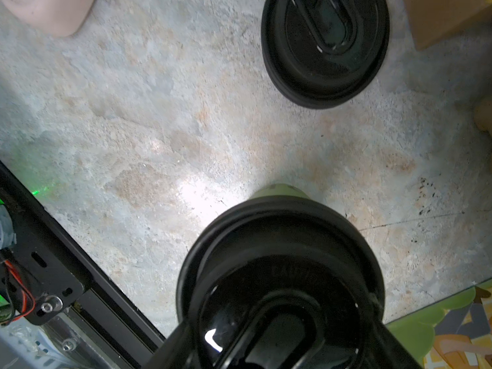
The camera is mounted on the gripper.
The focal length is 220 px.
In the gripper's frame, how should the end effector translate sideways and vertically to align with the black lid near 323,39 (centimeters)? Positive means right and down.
3.1, -10.7
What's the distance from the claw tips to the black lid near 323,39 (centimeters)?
15.6
